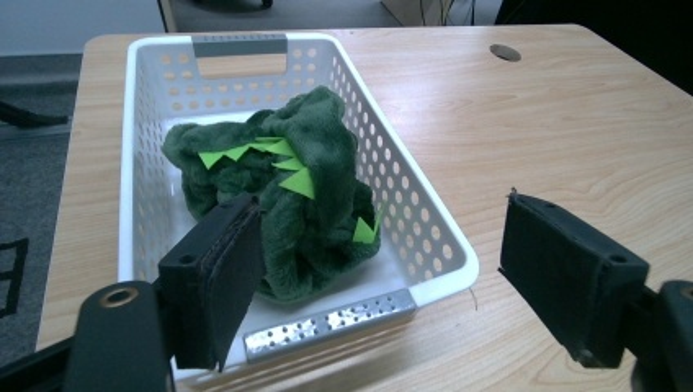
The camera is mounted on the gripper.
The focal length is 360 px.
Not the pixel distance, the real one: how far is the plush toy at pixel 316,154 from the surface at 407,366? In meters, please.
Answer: My estimate is 0.145 m.
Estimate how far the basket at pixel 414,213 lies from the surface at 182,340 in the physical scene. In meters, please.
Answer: ~0.184 m
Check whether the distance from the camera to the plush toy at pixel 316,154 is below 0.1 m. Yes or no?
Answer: no
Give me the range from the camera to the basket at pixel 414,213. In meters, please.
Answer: Roughly 0.234 m.
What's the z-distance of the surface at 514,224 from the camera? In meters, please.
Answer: Estimated at 0.095 m.
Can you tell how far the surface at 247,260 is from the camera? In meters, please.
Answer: That's 0.088 m.
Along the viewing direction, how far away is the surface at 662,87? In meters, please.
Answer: Close to 0.535 m.
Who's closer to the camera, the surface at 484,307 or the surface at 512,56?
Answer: The surface at 484,307, by the look of it.
